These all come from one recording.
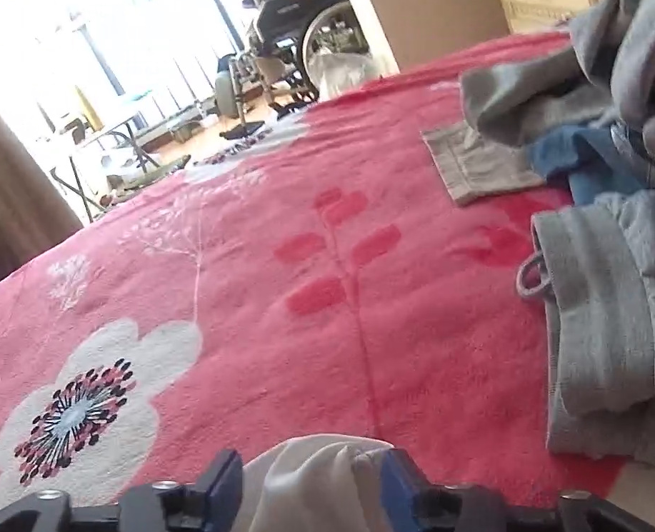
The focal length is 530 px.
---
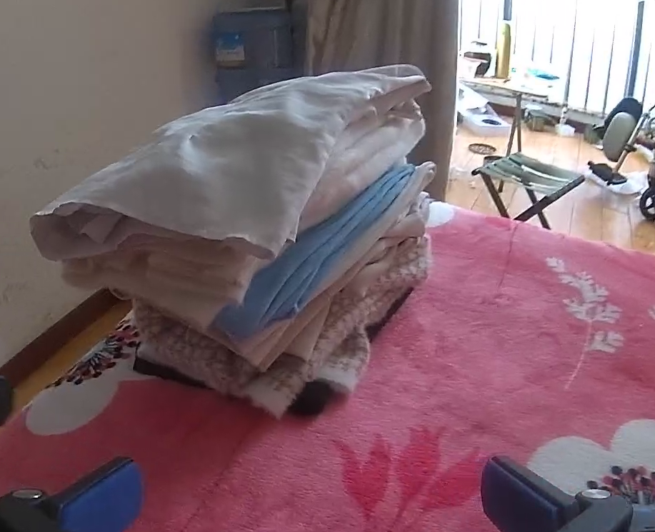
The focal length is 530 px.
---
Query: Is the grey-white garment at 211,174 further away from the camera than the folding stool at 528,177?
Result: no
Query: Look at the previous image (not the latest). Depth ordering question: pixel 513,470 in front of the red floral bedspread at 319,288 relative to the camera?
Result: yes
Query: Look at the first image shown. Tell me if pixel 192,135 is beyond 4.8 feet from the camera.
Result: yes
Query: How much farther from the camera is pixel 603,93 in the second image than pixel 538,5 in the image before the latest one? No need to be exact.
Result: 5 feet
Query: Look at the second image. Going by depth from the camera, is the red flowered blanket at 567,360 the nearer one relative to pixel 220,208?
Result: no
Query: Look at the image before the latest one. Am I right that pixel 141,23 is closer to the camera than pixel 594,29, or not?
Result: no
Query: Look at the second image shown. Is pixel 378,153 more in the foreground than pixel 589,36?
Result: yes
